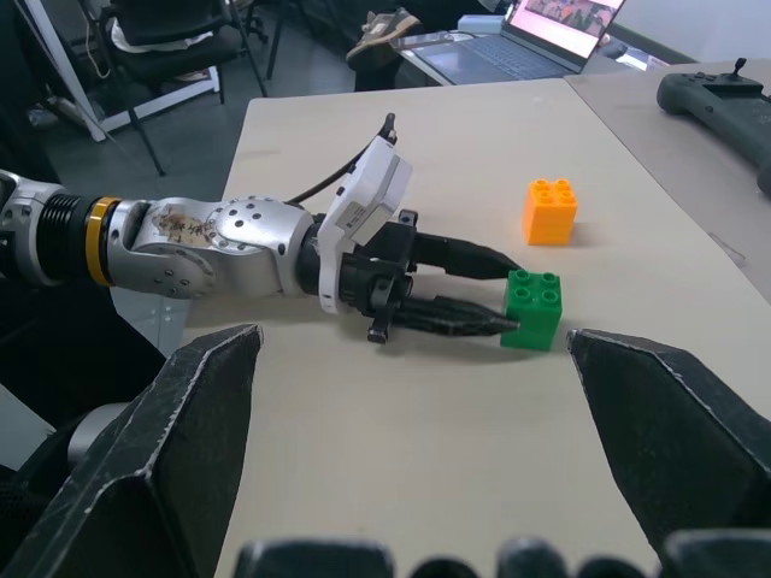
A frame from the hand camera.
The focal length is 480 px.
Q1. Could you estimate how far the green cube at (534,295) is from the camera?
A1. Close to 27.9 cm.

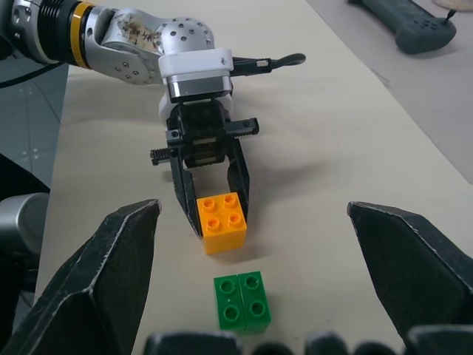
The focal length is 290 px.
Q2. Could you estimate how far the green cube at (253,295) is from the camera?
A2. Close to 17.6 cm.

